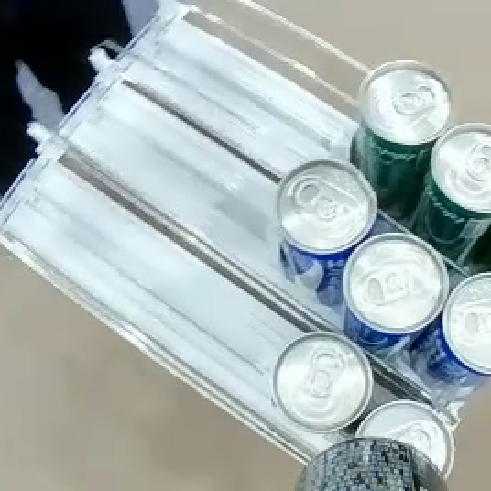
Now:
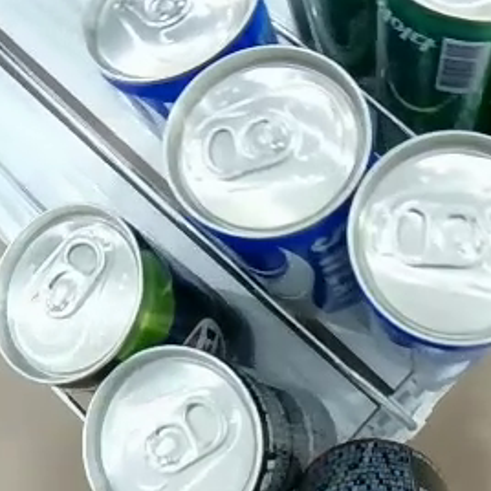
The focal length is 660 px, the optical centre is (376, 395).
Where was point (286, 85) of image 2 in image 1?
[399, 253]
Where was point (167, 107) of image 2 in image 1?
[326, 261]
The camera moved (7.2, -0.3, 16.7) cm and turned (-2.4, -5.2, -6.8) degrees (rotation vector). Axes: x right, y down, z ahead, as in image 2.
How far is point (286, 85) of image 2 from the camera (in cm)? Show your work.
Match in image 1: (399, 253)
Lens distortion: too large to triangulate
Estimated depth ≈ 15.2 cm
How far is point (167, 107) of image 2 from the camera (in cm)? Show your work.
Match in image 1: (326, 261)
Lens distortion: too large to triangulate
Estimated depth ≈ 16.6 cm
